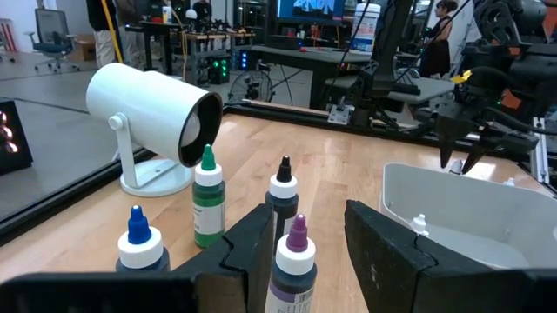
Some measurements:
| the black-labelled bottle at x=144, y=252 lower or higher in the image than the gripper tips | lower |
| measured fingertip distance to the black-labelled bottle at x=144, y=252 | 13.0 centimetres |
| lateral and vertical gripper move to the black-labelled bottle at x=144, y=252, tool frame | 10.0 centimetres left / 6.4 centimetres down |
